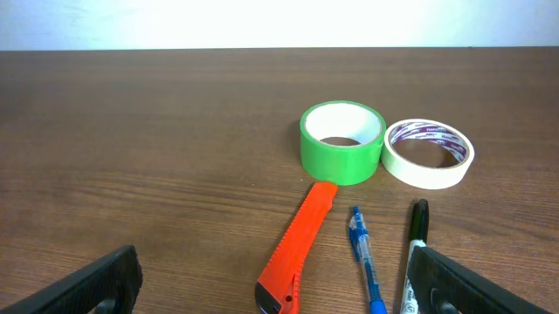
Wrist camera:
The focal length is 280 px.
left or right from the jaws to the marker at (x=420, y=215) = right
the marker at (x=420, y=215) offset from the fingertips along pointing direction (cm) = 14.3
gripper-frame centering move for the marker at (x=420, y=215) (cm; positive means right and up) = [13.1, -8.6]
